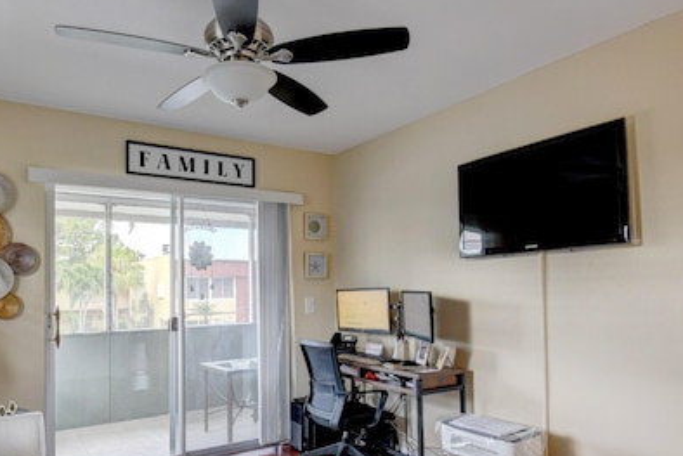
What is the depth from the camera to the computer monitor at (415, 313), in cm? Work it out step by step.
Edges: (417, 290), (417, 340)
Real span across the view: about 33.9 cm
Span in the image = 340 - 290 = 50 px
Focal length: about 500 px
Distance = focal length * real span / span in the image = 500 * 33.9 / 50 = 339.0 cm
